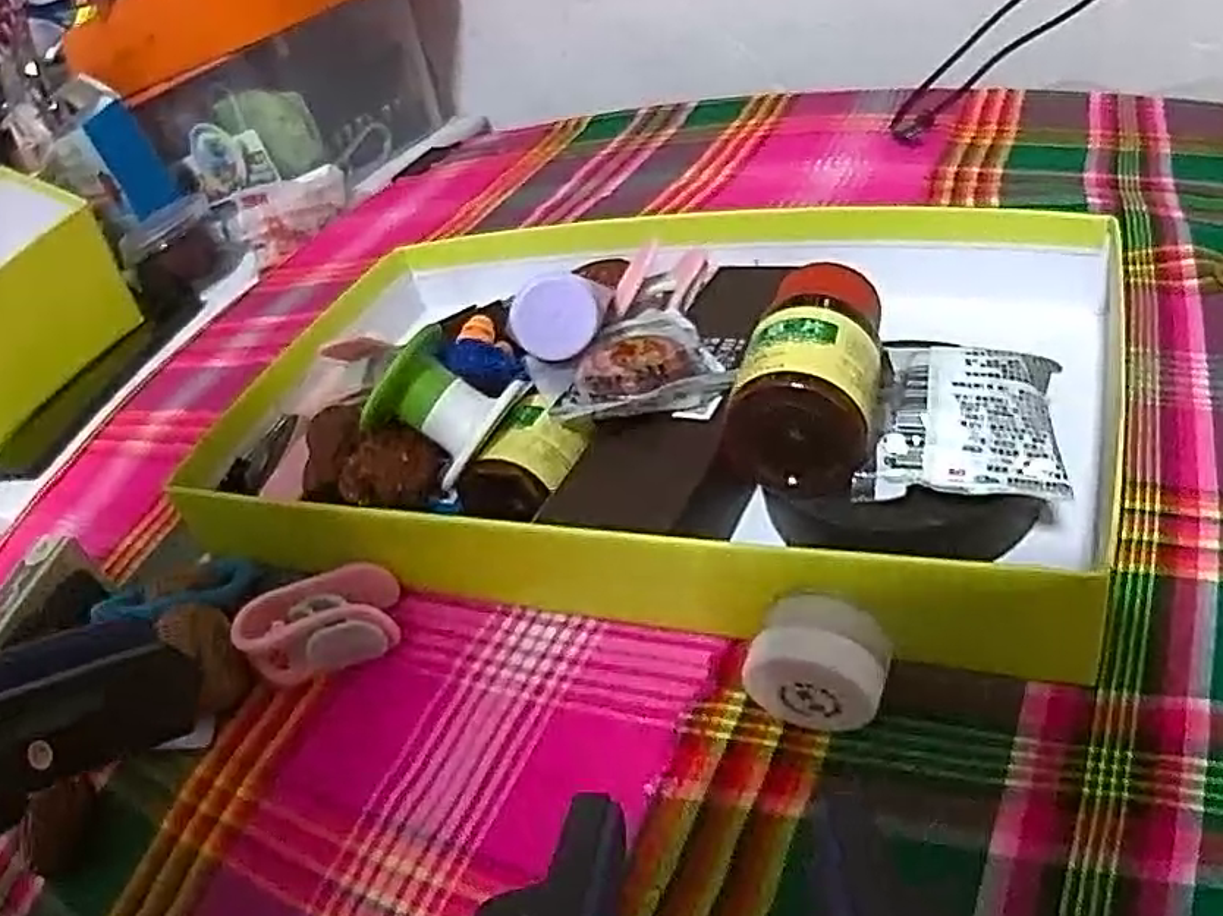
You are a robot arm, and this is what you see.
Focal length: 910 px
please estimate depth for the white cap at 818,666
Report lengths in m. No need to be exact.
Approximately 0.17 meters.
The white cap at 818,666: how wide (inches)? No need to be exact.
1 inch or so.
